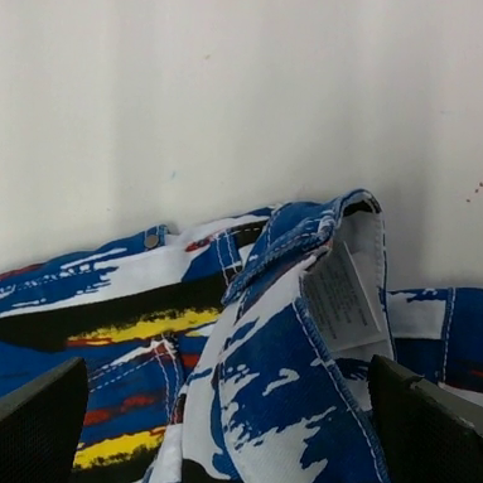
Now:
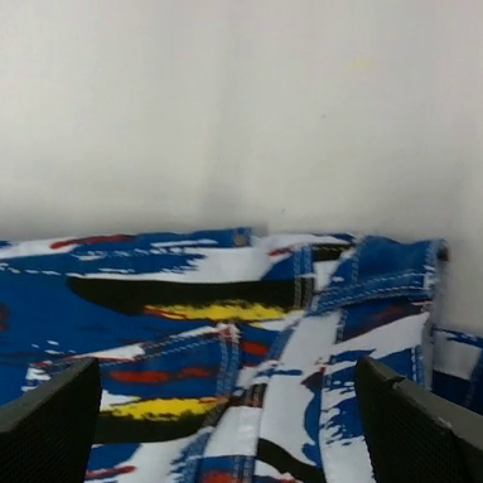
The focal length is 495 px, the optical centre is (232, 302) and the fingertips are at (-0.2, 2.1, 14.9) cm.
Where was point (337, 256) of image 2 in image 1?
[258, 235]
